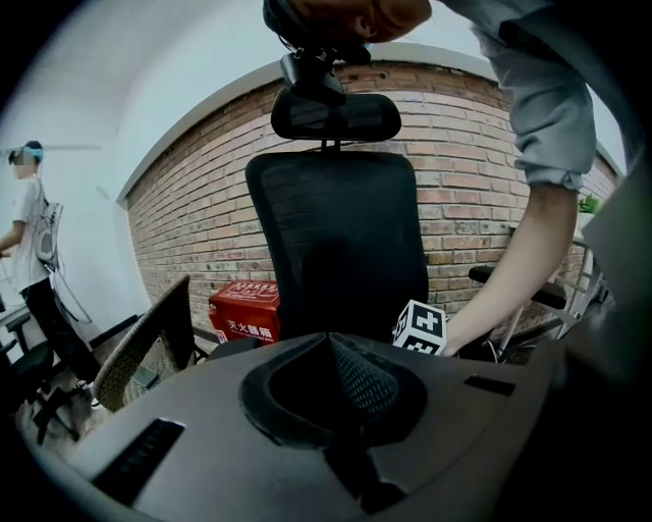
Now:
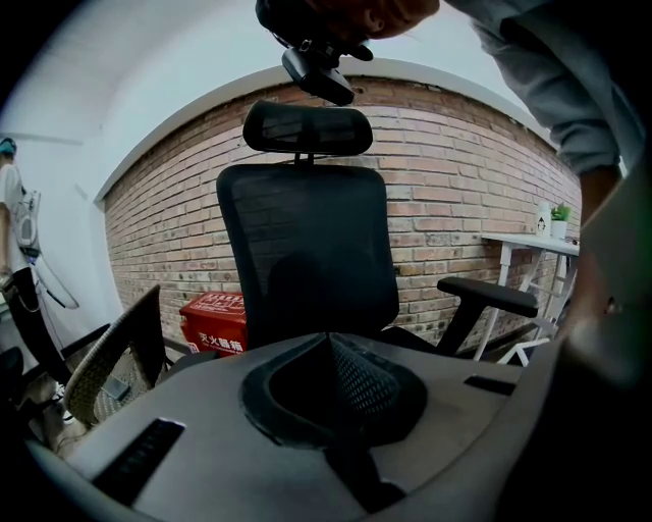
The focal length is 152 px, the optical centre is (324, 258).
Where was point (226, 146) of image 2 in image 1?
[249, 137]
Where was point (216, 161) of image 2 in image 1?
[240, 152]
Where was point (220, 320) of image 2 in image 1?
[249, 308]
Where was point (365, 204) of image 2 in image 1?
[395, 190]
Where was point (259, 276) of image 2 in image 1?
[292, 263]
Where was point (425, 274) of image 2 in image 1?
[453, 263]
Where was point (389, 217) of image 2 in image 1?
[419, 204]
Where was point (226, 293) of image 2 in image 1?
[254, 281]
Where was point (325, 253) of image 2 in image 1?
[357, 240]
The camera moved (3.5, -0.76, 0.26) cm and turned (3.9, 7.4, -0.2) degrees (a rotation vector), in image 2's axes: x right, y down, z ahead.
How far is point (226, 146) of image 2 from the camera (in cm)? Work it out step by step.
Match in image 1: (249, 137)
Lens distortion: too large to triangulate
Depth: about 55.1 cm
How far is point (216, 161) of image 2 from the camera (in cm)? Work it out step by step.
Match in image 1: (240, 152)
Lens distortion: too large to triangulate
Depth: about 57.0 cm
